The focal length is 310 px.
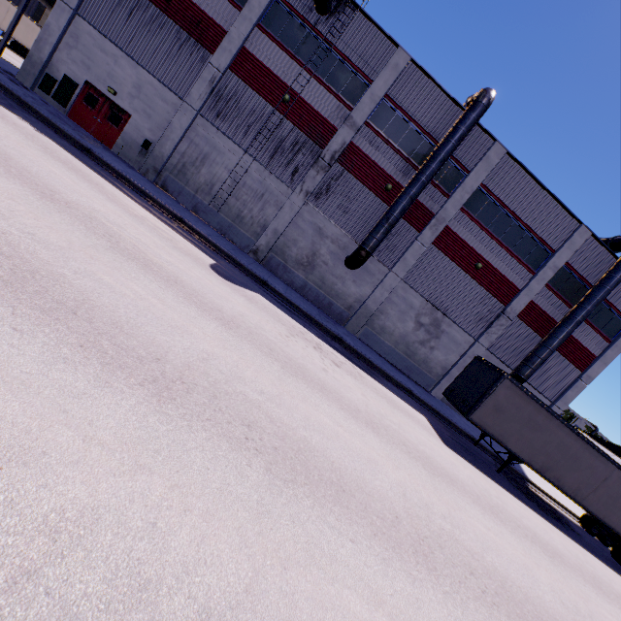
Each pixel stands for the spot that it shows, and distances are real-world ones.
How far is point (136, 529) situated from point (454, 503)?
818 centimetres

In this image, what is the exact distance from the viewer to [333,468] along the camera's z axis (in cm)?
557

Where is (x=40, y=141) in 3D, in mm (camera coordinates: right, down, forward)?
(-9519, -5964, 10938)

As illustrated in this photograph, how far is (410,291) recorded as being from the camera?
21.0 metres

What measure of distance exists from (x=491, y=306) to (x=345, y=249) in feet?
35.6

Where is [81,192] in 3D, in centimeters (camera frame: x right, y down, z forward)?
(-677, -348, 916)

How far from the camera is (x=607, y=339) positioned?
22156 millimetres

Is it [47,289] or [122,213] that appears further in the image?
[122,213]

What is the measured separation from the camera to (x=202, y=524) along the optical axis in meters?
3.07

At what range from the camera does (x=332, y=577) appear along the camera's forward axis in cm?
356

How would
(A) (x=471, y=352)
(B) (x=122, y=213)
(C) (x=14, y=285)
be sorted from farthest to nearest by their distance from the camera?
(A) (x=471, y=352) > (B) (x=122, y=213) > (C) (x=14, y=285)

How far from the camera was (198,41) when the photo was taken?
1762 centimetres

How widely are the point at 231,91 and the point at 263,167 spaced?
448 centimetres

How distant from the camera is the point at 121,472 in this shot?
9.77 ft

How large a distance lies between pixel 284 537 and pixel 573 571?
40.1ft

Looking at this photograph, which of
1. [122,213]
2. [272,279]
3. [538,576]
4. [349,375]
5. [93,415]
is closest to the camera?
[93,415]

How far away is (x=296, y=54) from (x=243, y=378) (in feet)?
66.0

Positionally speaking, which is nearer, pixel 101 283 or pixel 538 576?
pixel 101 283

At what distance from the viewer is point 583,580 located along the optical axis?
9.85 m

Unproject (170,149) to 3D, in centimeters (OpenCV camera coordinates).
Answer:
(-837, -958, 1853)

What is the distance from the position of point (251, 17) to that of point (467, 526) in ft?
80.8

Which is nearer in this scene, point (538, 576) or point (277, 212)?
point (538, 576)

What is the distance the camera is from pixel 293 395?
7.07m
